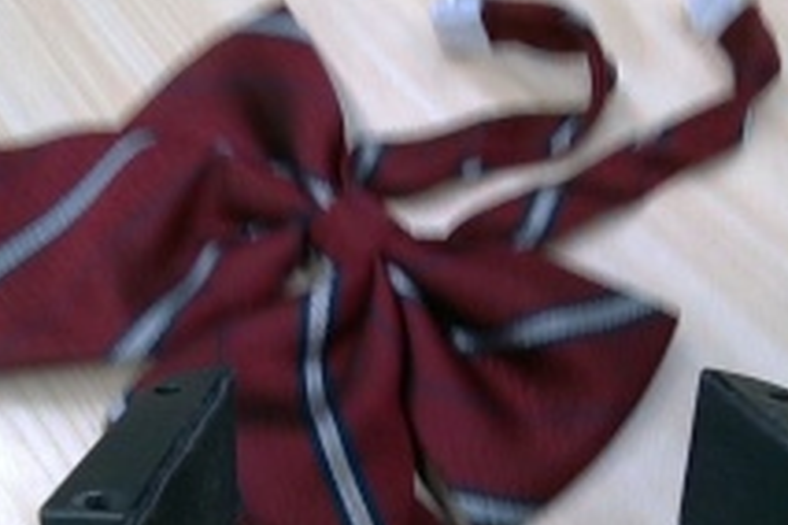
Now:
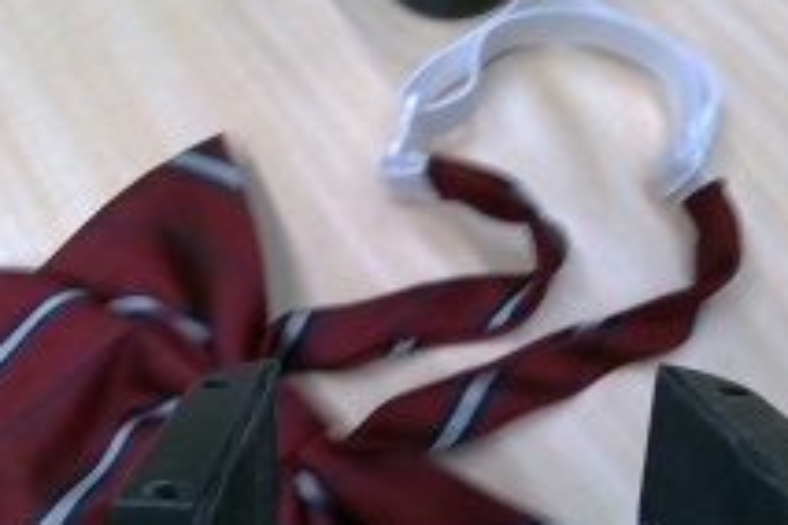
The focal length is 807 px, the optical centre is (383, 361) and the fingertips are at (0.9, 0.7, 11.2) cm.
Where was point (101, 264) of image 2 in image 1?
[177, 117]
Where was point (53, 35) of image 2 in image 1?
out of view
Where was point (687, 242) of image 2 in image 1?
[725, 69]
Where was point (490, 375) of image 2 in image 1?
[556, 191]
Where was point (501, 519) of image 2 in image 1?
[592, 293]
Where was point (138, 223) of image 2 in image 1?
[212, 81]
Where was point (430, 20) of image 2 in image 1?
out of view
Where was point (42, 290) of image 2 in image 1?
[119, 144]
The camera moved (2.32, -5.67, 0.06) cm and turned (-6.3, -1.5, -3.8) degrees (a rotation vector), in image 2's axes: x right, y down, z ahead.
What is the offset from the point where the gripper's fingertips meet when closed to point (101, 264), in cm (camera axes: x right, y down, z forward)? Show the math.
In image 1: (177, 117)
Lens distortion: small
Corrected for the turn = (177, 117) rotated by (6.3, 1.5, 3.8) degrees = (211, 5)
Parallax in y = 5 - 264 = -259 px
Pixels from centre = 5 - 361 = -356 px
Depth = (focal length · move down - pixels from centre · move ahead) / parallax = (807 · (-5.67) - (-356) · 0.06) / (-259) = (-4575.69 - (-21.36)) / (-259) = -4554.33 / (-259) = 17.6 cm
Right of the camera = (x - centre x) · depth / focal length = (101 - 383) · 17.6 / 807 = -6.2 cm
Down from the camera = (y - centre y) · depth / focal length = (264 - 361) · 17.6 / 807 = -2.1 cm
From the fingertips = (right, down, depth) - fingertips = (-6.2, -2.1, 17.6) - (0.9, 0.7, 11.2) = (-7.1, -2.8, 6.4) cm
Between the fingers? no
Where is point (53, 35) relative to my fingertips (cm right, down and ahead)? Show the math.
In image 1: out of view, so can't triangulate
Depth by eye ≈ 19.9 cm
Right of the camera = (x - centre x) · depth / focal length = (53 - 383) · 19.9 / 807 = -8.1 cm
Down from the camera = (y - centre y) · depth / focal length = (35 - 361) · 19.9 / 807 = -8.0 cm
From the fingertips = (right, down, depth) - fingertips = (-8.1, -8.0, 19.9) - (0.9, 0.7, 11.2) = (-9.0, -8.7, 8.7) cm
Between the fingers? no
